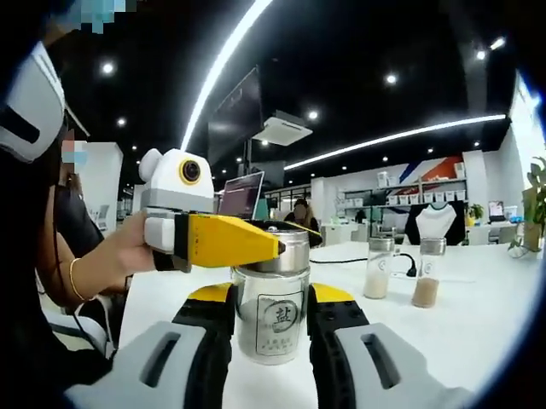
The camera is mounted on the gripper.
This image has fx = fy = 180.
1. What's the 3D distance the surface at (293, 62) to the bottle at (271, 319)?
around 2.73 m
2. Where along the depth axis is the bottle at (271, 319), counting from the camera?
around 0.08 m
3. quick q: the surface at (371, 221) under 7 m from the cam?
yes
